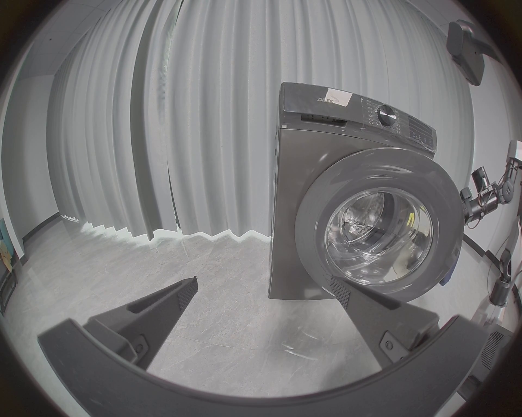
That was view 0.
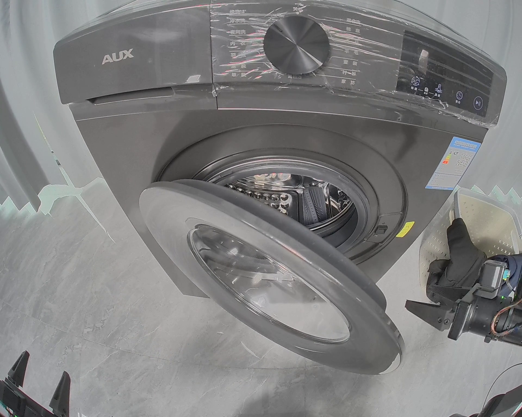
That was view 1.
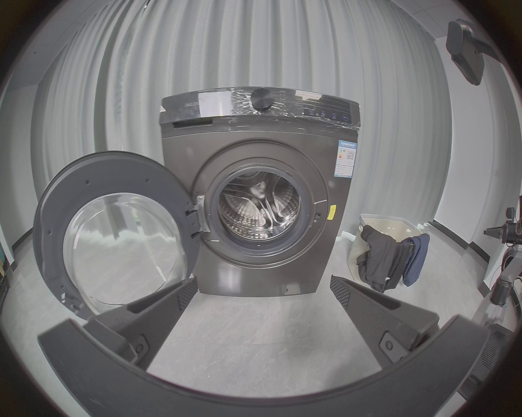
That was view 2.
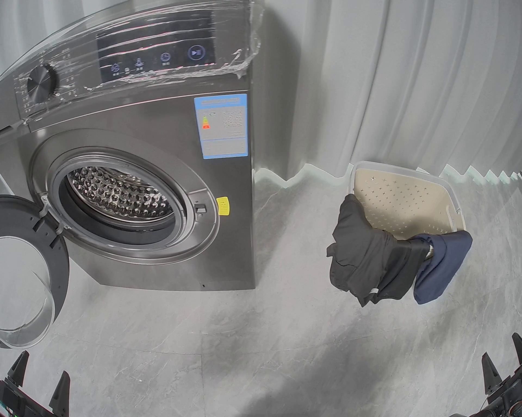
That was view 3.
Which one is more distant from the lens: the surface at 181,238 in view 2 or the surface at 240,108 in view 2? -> The surface at 181,238 in view 2.
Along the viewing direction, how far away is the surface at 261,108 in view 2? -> About 11.8 inches.
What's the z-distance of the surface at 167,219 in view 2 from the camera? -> About 12.6 inches.
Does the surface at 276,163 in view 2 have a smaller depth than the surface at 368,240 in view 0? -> Yes.
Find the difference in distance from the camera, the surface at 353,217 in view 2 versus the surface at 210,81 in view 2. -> About 17.0 inches.
